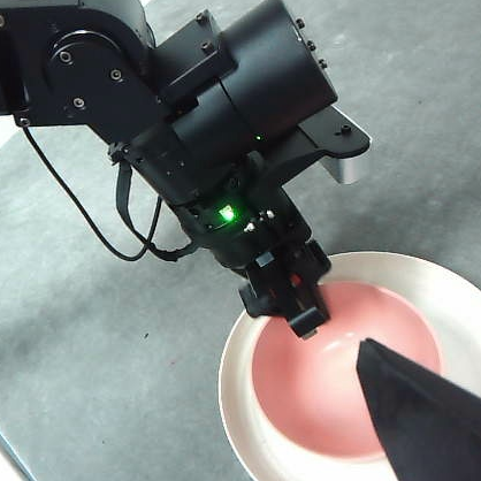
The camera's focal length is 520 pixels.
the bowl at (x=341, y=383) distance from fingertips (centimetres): 29.0
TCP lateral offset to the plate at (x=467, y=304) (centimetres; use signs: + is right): 20.9
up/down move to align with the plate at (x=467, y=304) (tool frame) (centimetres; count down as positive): 10.6
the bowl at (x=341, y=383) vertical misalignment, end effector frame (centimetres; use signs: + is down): 16.5
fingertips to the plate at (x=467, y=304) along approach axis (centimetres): 21.6
